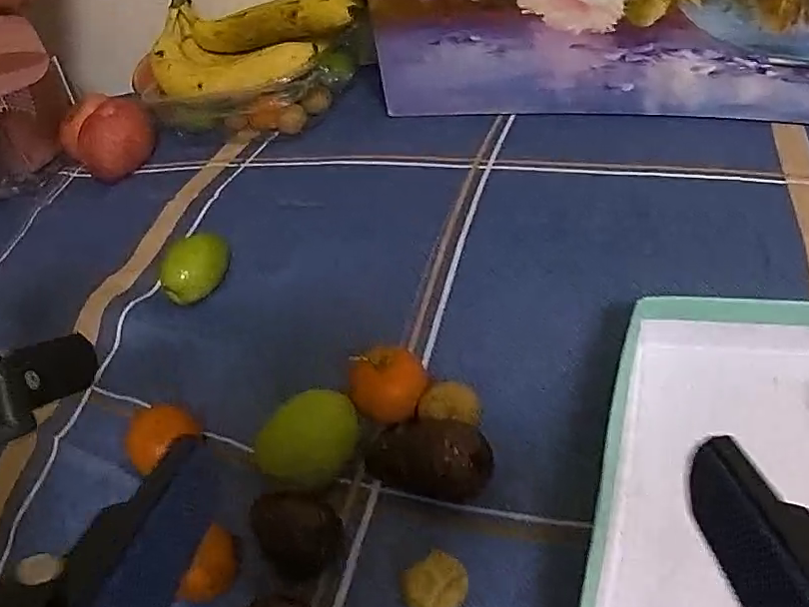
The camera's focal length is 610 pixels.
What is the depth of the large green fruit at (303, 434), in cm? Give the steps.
Real size ≈ 3.7 cm
Endpoints: (275, 410), (343, 467)
Size in the image = √((343 − 275)² + (467 − 410)²) = 89 px
Depth = focal length × real size / size in the image = 610 × 3.7 / 89 = 25.4 cm
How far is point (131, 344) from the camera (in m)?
0.341
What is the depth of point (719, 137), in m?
0.380
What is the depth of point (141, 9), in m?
0.557
